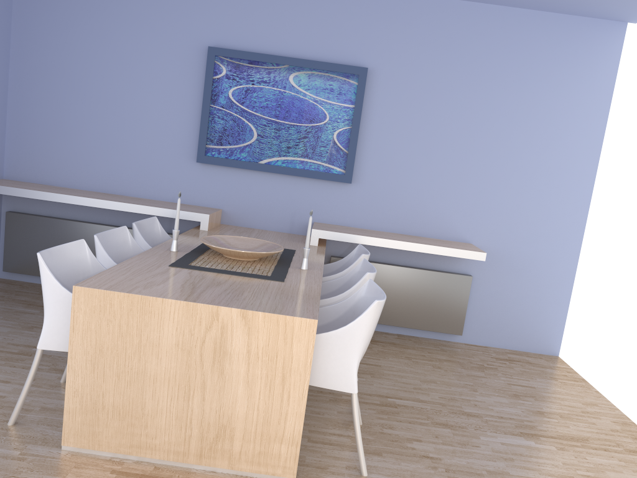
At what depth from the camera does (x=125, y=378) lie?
2284mm

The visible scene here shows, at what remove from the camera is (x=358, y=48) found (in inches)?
170

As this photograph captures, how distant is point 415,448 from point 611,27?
3530mm

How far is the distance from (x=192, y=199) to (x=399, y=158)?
67.5 inches

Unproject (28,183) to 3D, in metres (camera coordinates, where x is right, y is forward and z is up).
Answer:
(-2.33, 4.45, 0.44)

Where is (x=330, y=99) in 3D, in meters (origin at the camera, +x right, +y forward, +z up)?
(0.09, 4.31, 1.09)

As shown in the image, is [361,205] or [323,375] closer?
[323,375]

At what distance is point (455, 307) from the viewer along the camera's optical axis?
4509mm

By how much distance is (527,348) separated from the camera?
4.62 metres

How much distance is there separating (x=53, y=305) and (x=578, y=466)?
8.70 feet

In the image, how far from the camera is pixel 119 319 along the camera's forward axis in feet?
7.38

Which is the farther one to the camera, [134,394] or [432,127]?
[432,127]

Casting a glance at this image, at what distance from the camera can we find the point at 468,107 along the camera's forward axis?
14.3 feet

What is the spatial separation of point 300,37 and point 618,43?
2453mm

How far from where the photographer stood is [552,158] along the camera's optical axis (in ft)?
14.4

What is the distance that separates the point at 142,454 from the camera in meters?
2.33

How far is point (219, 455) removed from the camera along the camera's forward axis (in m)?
2.32

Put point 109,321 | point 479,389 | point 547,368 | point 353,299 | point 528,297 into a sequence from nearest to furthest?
1. point 109,321
2. point 353,299
3. point 479,389
4. point 547,368
5. point 528,297

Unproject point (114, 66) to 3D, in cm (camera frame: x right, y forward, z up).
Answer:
(-163, 439, 137)

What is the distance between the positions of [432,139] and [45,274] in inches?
120

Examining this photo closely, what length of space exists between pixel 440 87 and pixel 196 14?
200 cm

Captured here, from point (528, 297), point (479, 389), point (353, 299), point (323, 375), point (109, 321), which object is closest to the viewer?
point (109, 321)

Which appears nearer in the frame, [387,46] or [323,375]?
[323,375]
